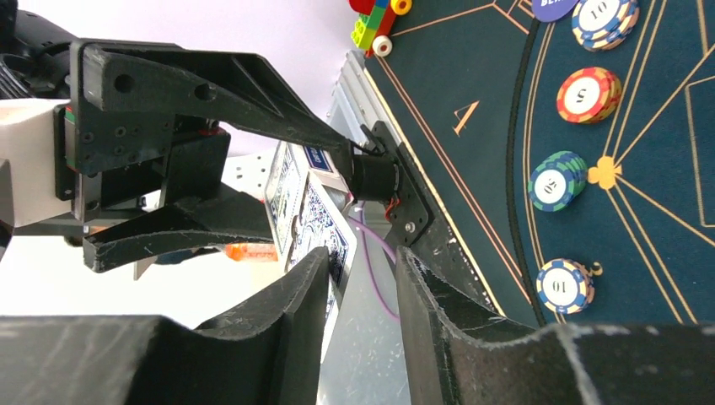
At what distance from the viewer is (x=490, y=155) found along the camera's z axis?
1.218 ft

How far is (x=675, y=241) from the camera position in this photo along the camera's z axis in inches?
9.02

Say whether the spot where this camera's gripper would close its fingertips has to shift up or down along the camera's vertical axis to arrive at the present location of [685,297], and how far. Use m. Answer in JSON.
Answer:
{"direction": "down", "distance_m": 0.029}

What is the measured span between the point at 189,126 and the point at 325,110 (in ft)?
1.859

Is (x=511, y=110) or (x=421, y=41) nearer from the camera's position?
(x=511, y=110)

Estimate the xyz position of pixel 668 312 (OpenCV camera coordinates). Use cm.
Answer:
(19.4, 6.7, 23.1)

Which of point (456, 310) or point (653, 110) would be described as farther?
point (653, 110)

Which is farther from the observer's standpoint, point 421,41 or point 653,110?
point 421,41

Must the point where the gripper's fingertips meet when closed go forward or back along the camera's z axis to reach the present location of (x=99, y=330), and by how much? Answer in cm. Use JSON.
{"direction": "back", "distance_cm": 11.5}

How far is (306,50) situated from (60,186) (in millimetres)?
552

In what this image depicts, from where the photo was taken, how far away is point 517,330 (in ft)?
0.220

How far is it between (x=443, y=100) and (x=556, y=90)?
152 millimetres

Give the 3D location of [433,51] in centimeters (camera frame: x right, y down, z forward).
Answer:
(8.7, -19.5, 45.7)

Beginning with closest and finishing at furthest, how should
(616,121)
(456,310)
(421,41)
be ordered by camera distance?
1. (456,310)
2. (616,121)
3. (421,41)

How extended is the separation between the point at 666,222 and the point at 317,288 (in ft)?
0.816

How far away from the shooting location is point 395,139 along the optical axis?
53.1cm

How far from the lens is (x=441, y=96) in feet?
1.455

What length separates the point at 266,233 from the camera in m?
0.231

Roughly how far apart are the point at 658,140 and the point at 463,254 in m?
0.207

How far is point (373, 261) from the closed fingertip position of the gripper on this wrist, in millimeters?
418

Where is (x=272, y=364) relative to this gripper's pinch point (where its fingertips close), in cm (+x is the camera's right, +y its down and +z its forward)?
(-1.1, -0.5, -9.8)

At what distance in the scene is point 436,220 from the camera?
1.460 ft

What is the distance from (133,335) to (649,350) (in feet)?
0.151

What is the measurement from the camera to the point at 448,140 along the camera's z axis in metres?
0.430

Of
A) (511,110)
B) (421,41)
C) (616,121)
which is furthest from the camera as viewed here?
(421,41)

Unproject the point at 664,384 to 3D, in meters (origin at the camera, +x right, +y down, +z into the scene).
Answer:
(0.025, 0.015, 0.030)

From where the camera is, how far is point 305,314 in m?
0.079
